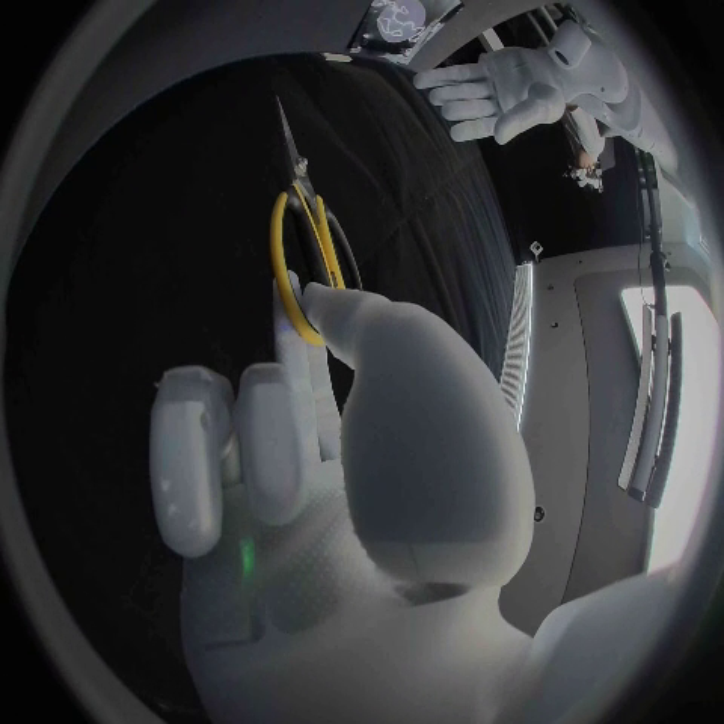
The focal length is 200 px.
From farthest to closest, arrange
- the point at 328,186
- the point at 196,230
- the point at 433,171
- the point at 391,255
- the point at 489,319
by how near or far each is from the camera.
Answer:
1. the point at 489,319
2. the point at 433,171
3. the point at 391,255
4. the point at 328,186
5. the point at 196,230

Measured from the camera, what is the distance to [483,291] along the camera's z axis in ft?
4.20

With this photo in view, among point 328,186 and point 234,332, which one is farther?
point 328,186

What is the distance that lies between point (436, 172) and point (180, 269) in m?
1.22

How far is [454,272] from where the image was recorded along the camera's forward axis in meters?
0.99

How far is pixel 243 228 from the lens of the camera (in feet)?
1.28

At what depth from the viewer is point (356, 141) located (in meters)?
0.57

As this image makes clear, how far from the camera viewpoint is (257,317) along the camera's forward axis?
424mm

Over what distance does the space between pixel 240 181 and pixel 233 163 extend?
0.163ft

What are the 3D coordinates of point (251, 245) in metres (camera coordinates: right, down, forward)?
(-0.243, -0.214, 0.405)

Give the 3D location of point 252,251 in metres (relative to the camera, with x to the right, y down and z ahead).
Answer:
(-0.239, -0.202, 0.408)

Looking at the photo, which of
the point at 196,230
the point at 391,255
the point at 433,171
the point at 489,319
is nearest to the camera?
the point at 196,230

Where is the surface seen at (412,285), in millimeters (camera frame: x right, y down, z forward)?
(218, -233, 755)

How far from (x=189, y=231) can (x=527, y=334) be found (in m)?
2.36

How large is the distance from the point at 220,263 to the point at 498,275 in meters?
2.06

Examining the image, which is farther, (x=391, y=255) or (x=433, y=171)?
(x=433, y=171)

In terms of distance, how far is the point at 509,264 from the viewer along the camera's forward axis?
6.186 ft

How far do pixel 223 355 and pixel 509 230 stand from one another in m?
3.12

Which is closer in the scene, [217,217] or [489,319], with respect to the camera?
[217,217]

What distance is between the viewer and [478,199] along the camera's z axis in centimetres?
133.9

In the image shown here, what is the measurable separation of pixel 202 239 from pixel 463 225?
1.36 metres

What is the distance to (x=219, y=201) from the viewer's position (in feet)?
1.15

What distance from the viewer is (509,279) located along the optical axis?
1.83 meters
